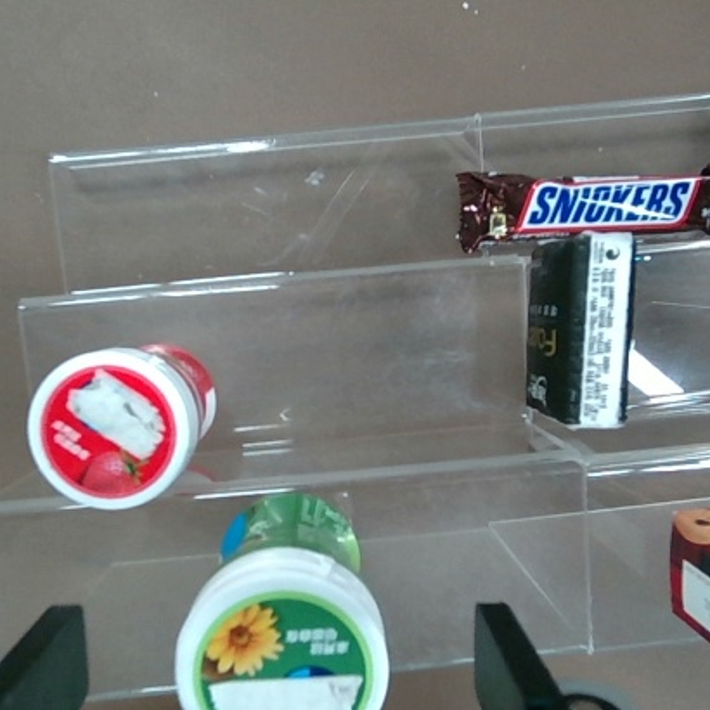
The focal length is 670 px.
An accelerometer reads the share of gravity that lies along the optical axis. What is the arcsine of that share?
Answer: Approx. 85 deg
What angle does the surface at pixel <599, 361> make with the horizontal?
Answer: Approx. 5 deg
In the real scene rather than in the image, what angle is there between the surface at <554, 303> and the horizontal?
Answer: Approx. 83 deg
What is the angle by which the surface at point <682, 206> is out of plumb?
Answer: Approx. 84 deg
